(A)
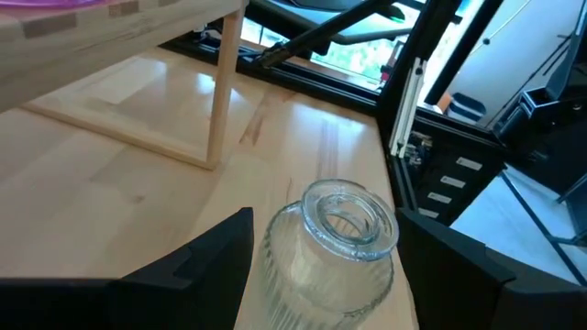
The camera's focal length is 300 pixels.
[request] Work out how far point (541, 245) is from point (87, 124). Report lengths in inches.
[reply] 93.8
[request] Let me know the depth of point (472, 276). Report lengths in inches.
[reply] 2.6
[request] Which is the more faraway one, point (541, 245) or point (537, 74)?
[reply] point (537, 74)
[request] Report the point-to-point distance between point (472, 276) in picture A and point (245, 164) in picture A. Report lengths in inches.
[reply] 10.8
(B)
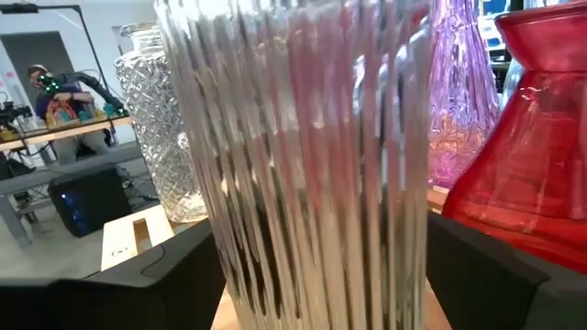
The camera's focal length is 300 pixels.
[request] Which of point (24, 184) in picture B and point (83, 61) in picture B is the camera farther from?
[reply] point (83, 61) in picture B
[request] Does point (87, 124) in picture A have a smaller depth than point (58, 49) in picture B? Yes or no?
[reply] Yes.
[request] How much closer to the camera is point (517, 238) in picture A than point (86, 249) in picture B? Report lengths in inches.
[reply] 14.4
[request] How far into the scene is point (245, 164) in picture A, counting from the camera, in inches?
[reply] 12.7
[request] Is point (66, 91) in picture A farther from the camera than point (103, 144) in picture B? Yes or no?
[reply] No.
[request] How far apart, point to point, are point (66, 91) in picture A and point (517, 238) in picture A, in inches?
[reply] 89.1
